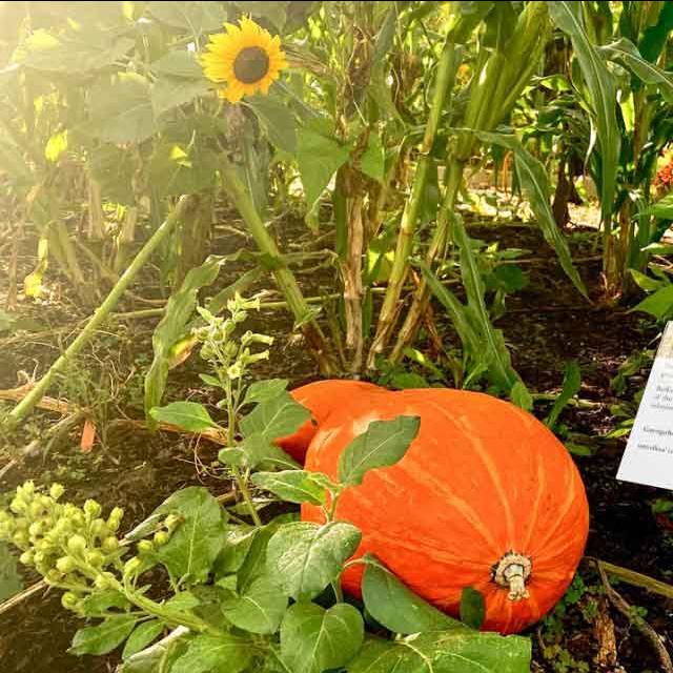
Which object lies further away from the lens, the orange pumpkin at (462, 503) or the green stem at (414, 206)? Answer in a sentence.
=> Of the orange pumpkin at (462, 503) and the green stem at (414, 206), the more distant from the viewpoint is the green stem.
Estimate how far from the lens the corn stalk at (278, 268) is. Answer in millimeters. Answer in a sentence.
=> Relative to the camera, the corn stalk at (278, 268) sits at a depth of 2099 millimeters.
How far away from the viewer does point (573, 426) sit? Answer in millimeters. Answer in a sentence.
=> Point (573, 426) has a depth from the camera of 2309 millimeters.
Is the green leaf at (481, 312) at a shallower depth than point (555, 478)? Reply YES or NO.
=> NO
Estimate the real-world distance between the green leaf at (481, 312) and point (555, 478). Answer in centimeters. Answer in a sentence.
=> Measured point to point, the green leaf at (481, 312) and point (555, 478) are 41.7 centimeters apart.
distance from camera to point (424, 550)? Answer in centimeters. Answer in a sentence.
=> From the viewpoint of this photo, point (424, 550) is 169.4 centimeters away.
